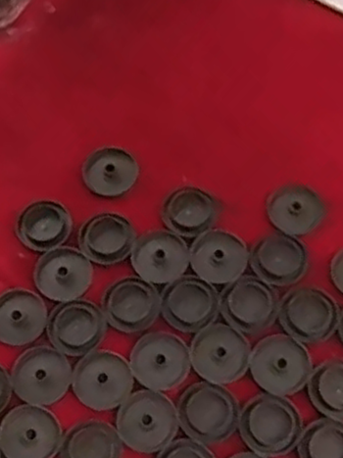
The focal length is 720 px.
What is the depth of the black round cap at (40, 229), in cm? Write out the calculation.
Edges: (16, 227), (72, 227)
Actual size ≈ 3.4 cm
Apparent size = 72 - 16 = 56 px
Distance from the camera = focal length · actual size / apparent size = 720 · 3.4 / 56 = 43.7 cm
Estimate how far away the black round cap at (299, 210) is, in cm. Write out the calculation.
Edges: (266, 209), (326, 209)
Actual size ≈ 3.6 cm
Apparent size = 326 - 266 = 60 px
Distance from the camera = focal length · actual size / apparent size = 720 · 3.6 / 60 = 43.2 cm
